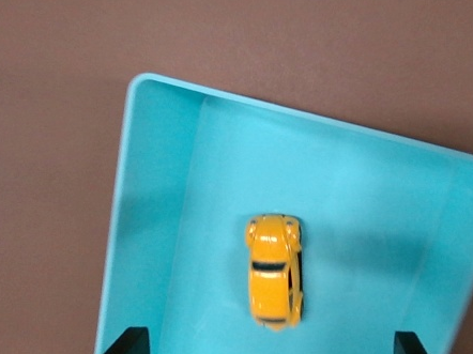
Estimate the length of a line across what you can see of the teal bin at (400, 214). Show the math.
Real span ≈ 24.3 cm
Endpoints: (107, 254), (452, 340)
Span in the image = sqrt((452 - 107)^2 + (340 - 254)^2) = 356 px
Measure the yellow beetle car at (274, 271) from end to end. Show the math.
Real span ≈ 10.2 cm
Endpoints: (271, 214), (278, 329)
Span in the image = sqrt((278 - 271)^2 + (329 - 214)^2) = 115 px
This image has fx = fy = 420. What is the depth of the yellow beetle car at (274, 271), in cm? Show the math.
Depth = focal length * real span / span in the image = 420 * 10.2 / 115 = 37.3 cm
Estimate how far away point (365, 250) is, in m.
0.367
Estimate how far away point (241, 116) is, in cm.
35.8
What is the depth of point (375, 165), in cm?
34.9
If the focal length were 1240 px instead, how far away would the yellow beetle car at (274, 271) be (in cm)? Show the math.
Depth = focal length * real span / span in the image = 1240 * 10.2 / 115 = 110.0 cm
